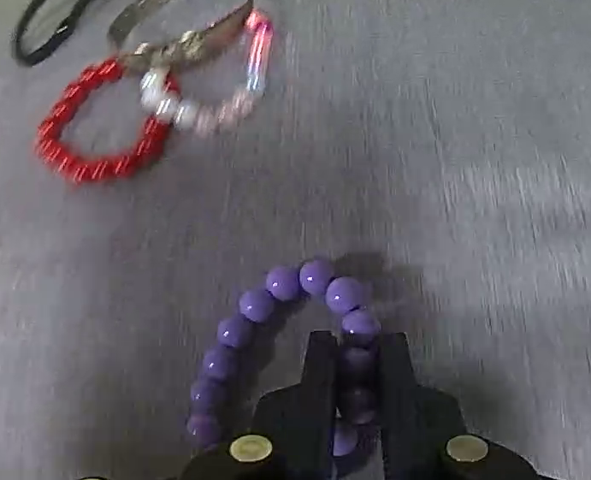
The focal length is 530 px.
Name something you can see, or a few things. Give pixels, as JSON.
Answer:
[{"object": "purple bead bracelet", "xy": [248, 334]}]

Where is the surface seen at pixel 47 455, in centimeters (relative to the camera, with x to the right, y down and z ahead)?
(-7.9, 6.8, 14.3)

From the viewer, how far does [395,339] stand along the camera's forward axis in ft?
0.38

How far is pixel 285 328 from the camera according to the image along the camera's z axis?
0.470 ft

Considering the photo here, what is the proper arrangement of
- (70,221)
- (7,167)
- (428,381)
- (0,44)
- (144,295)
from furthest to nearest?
(0,44) > (7,167) > (70,221) > (144,295) > (428,381)

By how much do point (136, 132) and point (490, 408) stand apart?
151mm

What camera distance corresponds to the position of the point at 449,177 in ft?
0.50

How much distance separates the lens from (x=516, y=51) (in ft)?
0.54

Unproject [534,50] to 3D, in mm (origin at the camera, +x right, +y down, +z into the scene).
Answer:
(84, -67, 164)

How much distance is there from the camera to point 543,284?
0.13m

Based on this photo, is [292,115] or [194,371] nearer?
[194,371]

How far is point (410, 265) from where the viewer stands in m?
0.14

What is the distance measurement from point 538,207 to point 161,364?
11.9 cm

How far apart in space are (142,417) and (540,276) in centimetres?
11.9

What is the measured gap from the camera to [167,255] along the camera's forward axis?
0.531ft

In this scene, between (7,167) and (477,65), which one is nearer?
(477,65)

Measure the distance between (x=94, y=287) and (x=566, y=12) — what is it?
19.7 centimetres

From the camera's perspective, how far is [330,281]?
0.458ft
